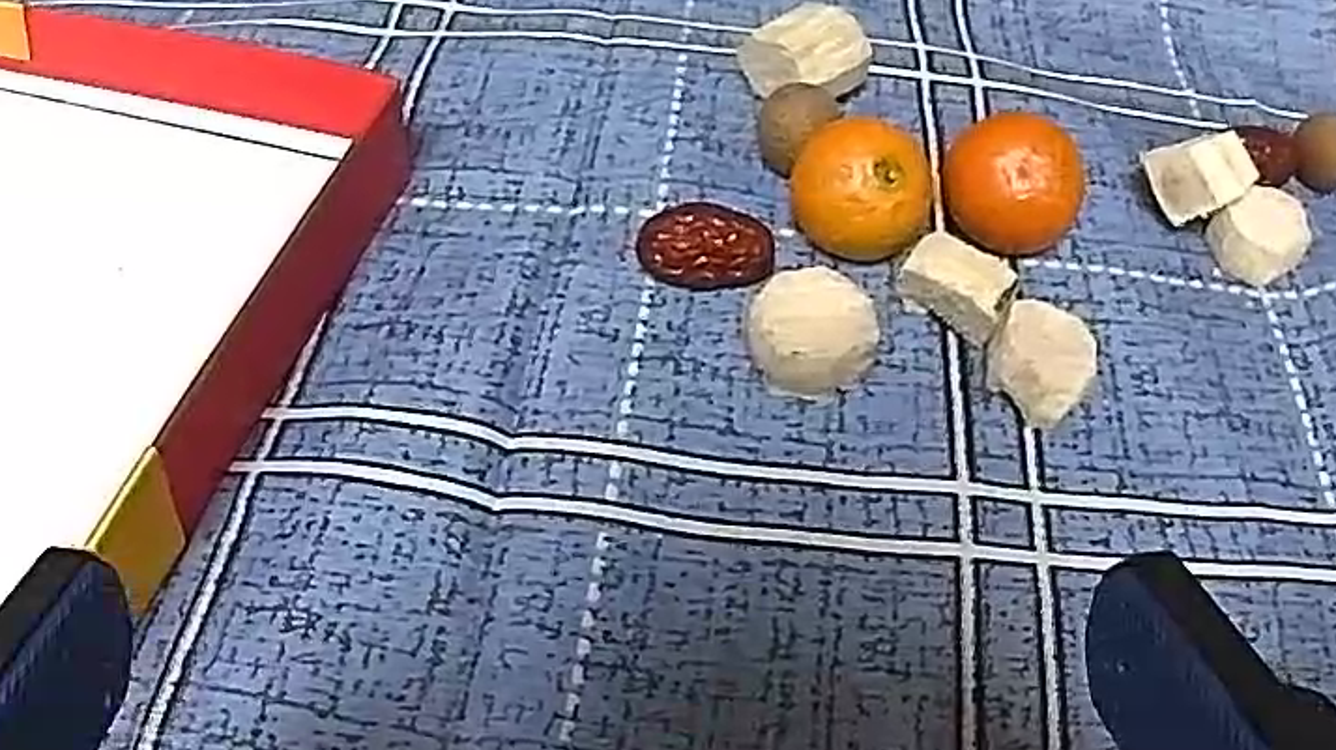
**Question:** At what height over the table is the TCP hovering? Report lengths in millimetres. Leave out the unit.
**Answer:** 70

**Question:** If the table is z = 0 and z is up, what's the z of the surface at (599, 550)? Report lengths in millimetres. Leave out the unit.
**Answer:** 0

